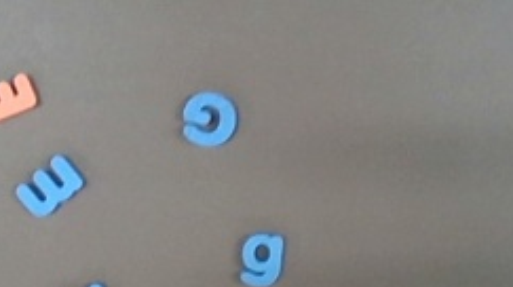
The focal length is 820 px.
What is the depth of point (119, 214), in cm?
50.2
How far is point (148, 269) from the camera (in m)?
0.508
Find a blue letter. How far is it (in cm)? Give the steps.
Position in the image: (53, 188)
Endpoints: (25, 207), (74, 167)
Apparent span = √((74 − 25)² + (207 − 167)²) = 63 px
Real span ≈ 3.9 cm
Depth = focal length × real span / apparent span = 820 × 3.9 / 63 = 50.8 cm
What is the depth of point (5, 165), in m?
0.496
